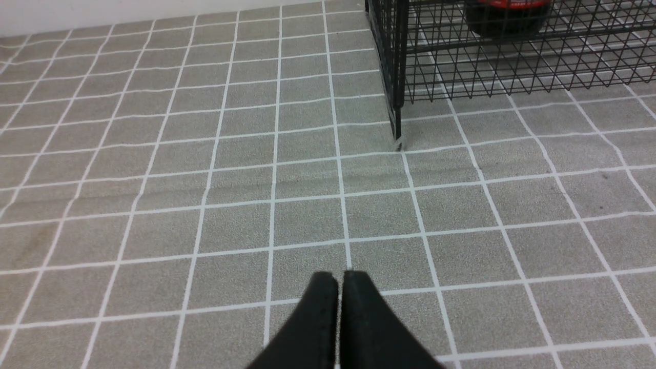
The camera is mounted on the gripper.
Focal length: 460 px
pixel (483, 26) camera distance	37.4 cm.
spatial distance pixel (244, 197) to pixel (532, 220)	18.6 cm.
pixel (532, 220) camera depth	28.9 cm.
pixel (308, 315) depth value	9.1 cm.
